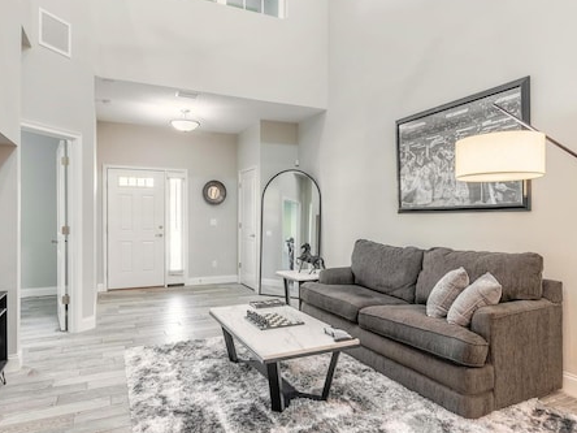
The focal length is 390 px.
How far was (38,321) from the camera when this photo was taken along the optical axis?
4365mm

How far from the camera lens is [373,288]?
3865 mm

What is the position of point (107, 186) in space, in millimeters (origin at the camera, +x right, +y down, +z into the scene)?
(-2895, -477, 6091)

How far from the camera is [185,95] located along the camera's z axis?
4.87 m

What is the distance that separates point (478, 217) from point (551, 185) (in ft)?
2.08

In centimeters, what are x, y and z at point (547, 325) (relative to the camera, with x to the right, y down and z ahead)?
(170, 72, 259)

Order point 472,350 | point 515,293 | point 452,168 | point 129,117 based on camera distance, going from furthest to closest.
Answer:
point 129,117, point 452,168, point 515,293, point 472,350

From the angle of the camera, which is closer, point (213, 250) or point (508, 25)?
point (508, 25)

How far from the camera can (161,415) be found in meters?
2.28

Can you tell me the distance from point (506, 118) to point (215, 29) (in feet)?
11.7

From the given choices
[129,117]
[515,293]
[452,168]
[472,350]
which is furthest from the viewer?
[129,117]

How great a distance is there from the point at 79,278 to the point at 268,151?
130 inches

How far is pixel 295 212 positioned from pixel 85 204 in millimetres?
2968

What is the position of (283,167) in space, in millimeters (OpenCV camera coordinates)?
(-78, -797, 6240)

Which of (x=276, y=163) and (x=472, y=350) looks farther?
(x=276, y=163)

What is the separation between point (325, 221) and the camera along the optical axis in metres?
5.56

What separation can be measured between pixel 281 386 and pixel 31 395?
5.57 ft

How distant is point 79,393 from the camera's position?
2625 millimetres

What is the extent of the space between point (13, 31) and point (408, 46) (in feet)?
11.6

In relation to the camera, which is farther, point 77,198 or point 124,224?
point 124,224

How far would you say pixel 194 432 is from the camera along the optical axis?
209 cm

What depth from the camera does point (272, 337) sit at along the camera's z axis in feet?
8.00

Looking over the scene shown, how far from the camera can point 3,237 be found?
294 centimetres
